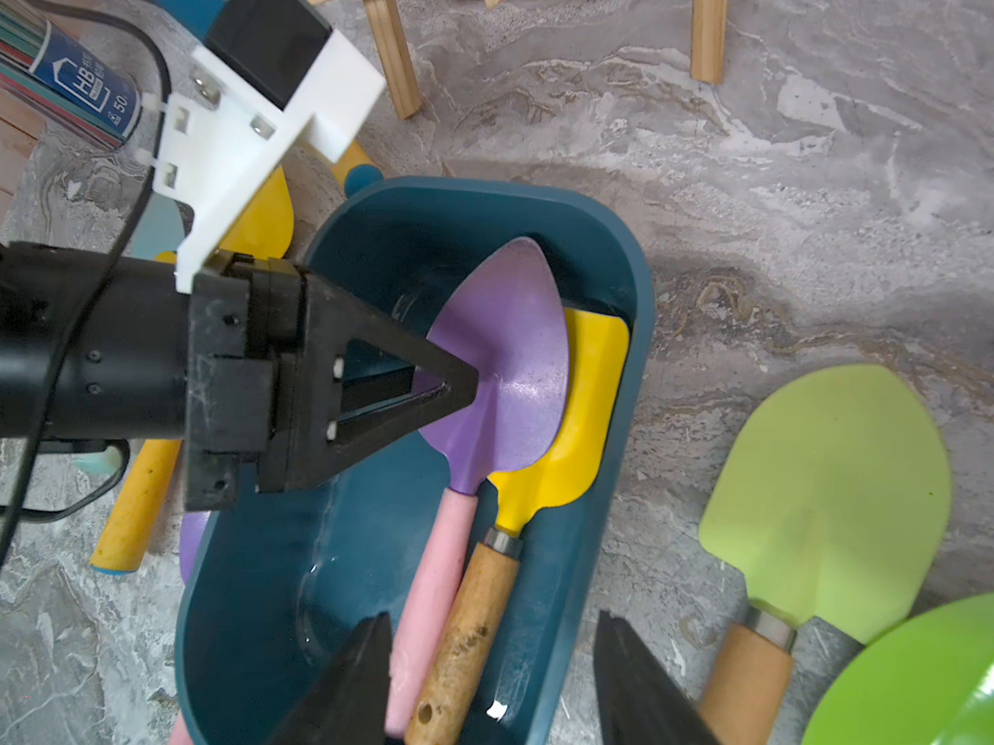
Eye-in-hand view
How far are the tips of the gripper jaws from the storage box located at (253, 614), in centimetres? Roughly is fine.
18 centimeters.

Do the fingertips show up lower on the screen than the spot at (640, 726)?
No.

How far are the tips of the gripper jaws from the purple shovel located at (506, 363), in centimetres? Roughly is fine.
13 centimeters.

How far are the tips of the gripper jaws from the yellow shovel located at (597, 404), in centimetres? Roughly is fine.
12 centimeters.

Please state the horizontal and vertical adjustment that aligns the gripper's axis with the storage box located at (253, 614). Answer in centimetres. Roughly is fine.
12 centimeters left, 11 centimeters down.

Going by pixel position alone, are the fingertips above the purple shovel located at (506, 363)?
No.

